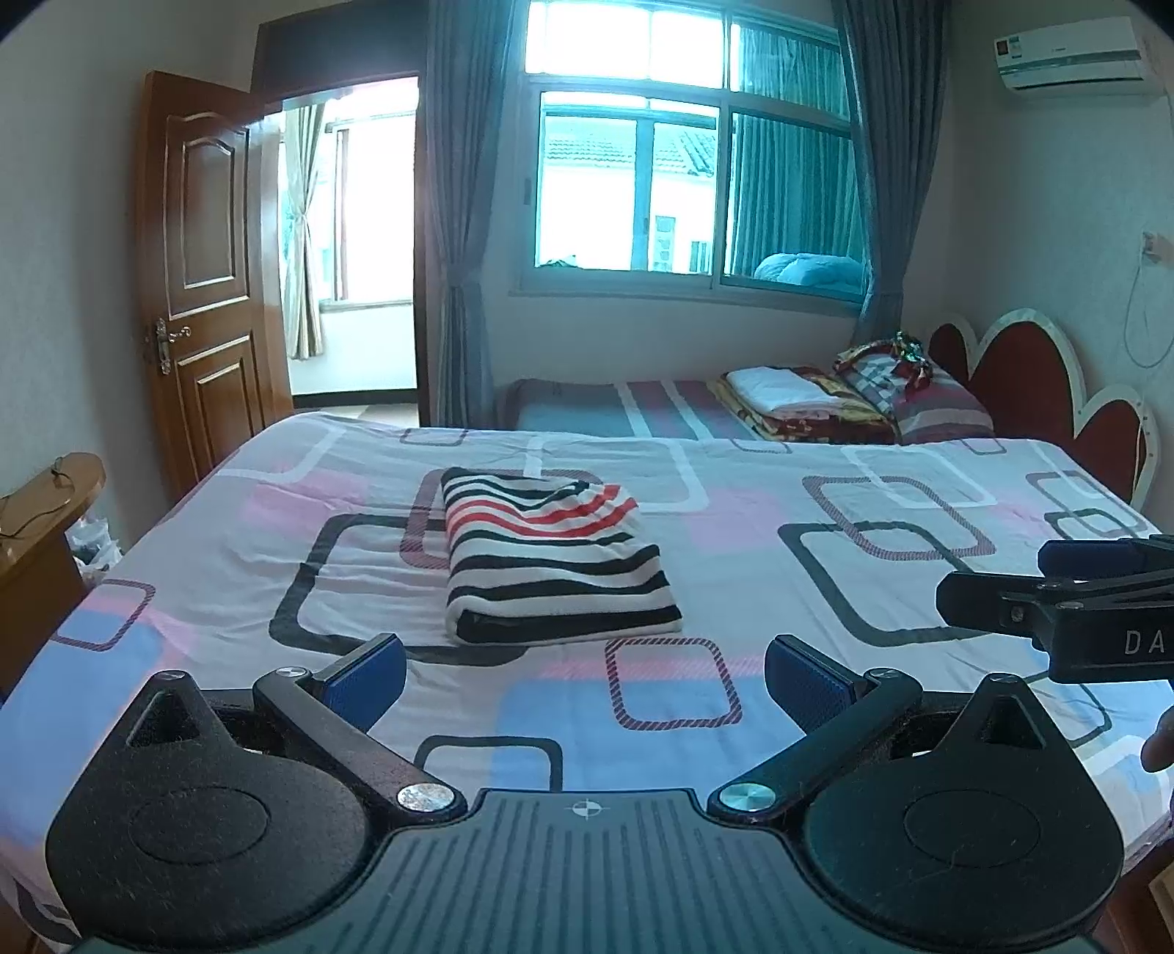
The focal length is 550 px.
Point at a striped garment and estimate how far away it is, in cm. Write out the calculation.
Position in the image: (548, 561)
Endpoints: (449, 557), (659, 551)
Span in pixels = √((659 − 449)² + (557 − 551)²) = 210 px
Physical span ≈ 21.2 cm
Distance = focal length × physical span ÷ span in pixels = 550 × 21.2 ÷ 210 = 55.5 cm
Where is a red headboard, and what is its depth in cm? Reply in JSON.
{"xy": [1025, 372], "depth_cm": 165.7}
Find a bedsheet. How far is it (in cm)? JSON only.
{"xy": [312, 548], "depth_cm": 60.0}
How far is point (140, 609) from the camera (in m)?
0.431
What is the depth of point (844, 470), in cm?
88.9
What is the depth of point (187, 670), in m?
0.393
